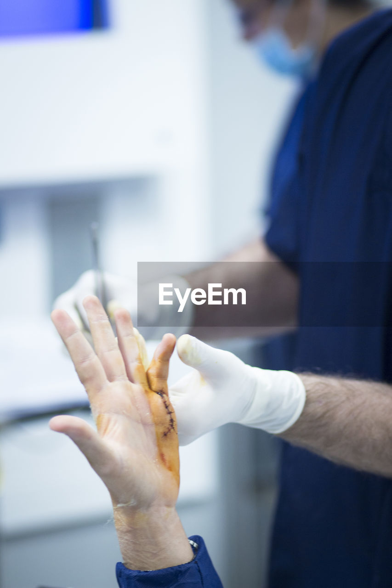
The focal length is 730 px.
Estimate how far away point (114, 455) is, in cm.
64.1
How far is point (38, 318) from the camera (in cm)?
136.3
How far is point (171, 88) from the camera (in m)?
1.26
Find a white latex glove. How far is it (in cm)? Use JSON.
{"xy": [128, 302], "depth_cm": 100.3}
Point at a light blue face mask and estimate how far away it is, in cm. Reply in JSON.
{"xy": [285, 53], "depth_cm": 132.9}
